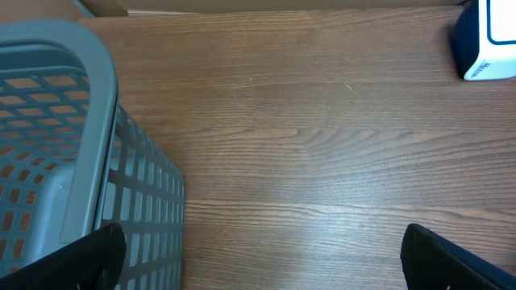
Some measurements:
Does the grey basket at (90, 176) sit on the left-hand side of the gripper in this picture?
Yes
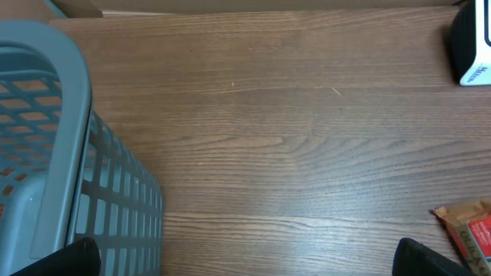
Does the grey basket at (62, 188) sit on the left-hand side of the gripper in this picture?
Yes
